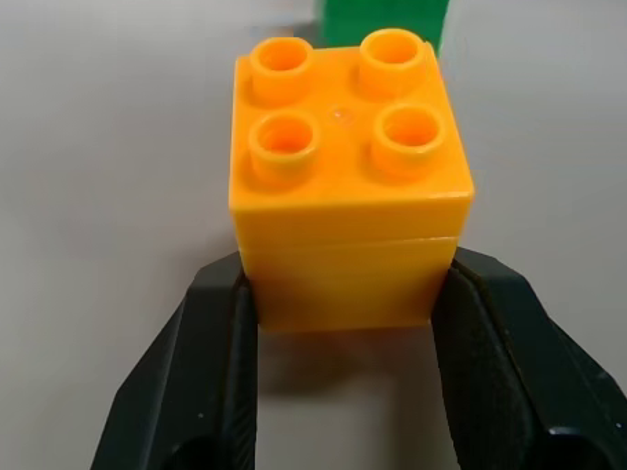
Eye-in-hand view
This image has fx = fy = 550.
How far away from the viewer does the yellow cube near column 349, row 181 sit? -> Roughly 76 millimeters.
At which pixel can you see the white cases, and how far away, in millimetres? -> I can't tell, because I don't see any white cases.
